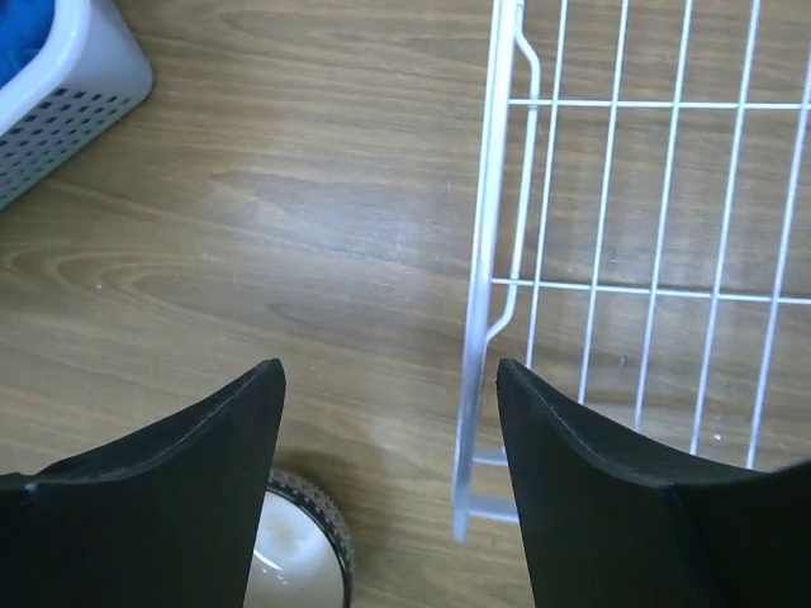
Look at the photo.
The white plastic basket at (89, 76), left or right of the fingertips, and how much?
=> 149 mm left
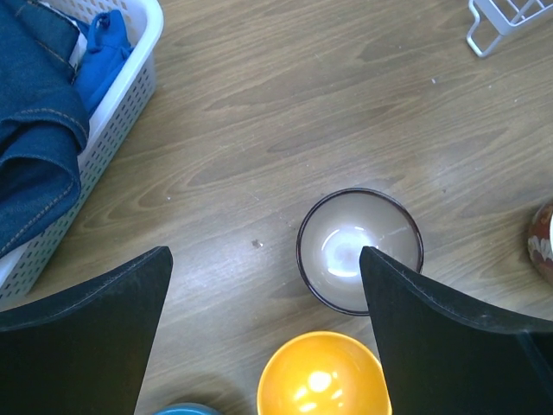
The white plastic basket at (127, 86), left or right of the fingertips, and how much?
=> 120 mm left
